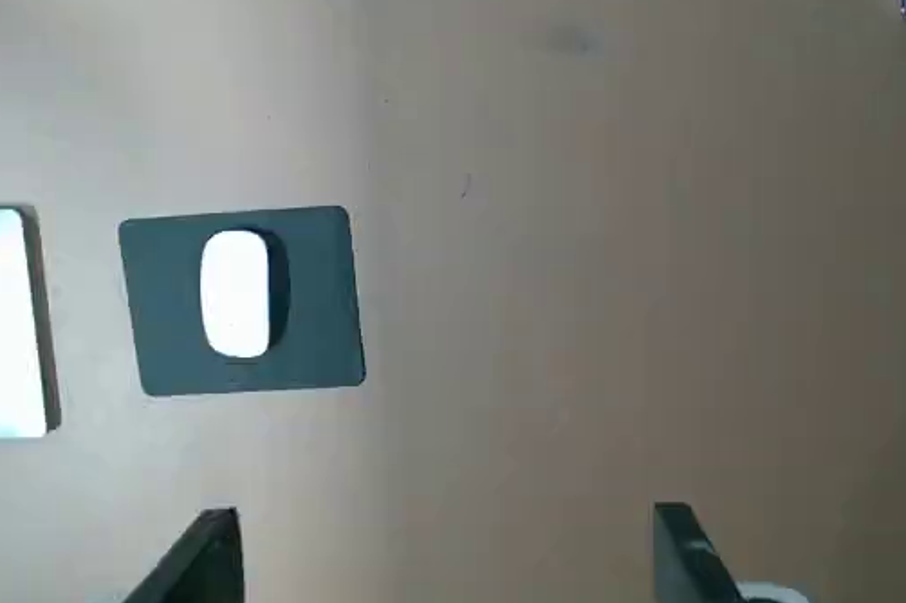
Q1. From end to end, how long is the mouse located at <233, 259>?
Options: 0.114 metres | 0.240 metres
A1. 0.114 metres

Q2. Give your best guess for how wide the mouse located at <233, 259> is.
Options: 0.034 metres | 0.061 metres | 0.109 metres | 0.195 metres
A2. 0.061 metres

